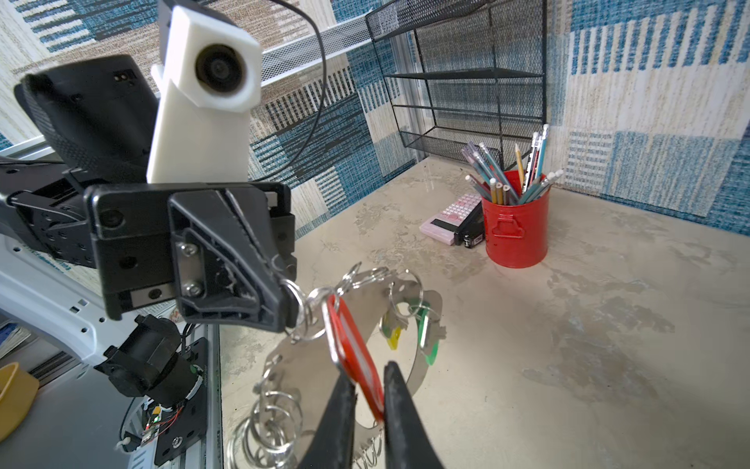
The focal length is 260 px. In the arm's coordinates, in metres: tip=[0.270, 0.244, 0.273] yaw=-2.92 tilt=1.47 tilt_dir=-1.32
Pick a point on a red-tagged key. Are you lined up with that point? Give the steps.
Red-tagged key: pixel (358, 364)
Going straight down, the gripper lands at: (368, 382)
Error right in the picture: about 0.000 m
Error up in the picture: about 0.000 m
Picture right, in the arm's axes = (cos(yaw), sin(yaw)) = (cos(-2.92), sin(-2.92)) = (-0.976, -0.220)
Picture up, in the arm's axes = (-sin(yaw), cos(yaw)) = (0.220, -0.976)
Move = error right * picture right + error up * picture up = 0.000 * (-0.976, -0.220) + 0.000 * (0.220, -0.976) = (0.000, 0.000) m
New position = tip + move = (0.270, 0.244) + (0.000, 0.000) = (0.270, 0.244) m
Distance to move = sqrt(0.000^2 + 0.000^2) = 0.000 m
Lined up (within 0.02 m)? 0.000 < 0.02, so yes
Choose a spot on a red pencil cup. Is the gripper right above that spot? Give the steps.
Red pencil cup: pixel (514, 223)
Going straight down, the gripper lands at: (368, 382)
Error right in the picture: about 0.165 m
Error up in the picture: about 0.263 m
Picture right, in the arm's axes = (cos(yaw), sin(yaw)) = (cos(-2.92), sin(-2.92)) = (-0.976, -0.220)
Picture up, in the arm's axes = (-sin(yaw), cos(yaw)) = (0.220, -0.976)
Move = error right * picture right + error up * picture up = 0.165 * (-0.976, -0.220) + 0.263 * (0.220, -0.976) = (-0.103, -0.293) m
New position = tip + move = (0.270, 0.244) + (-0.103, -0.293) = (0.167, -0.049) m
Distance to move = sqrt((-0.103)^2 + (-0.293)^2) = 0.311 m
Lined up (within 0.02 m)? 0.311 >= 0.02, so no
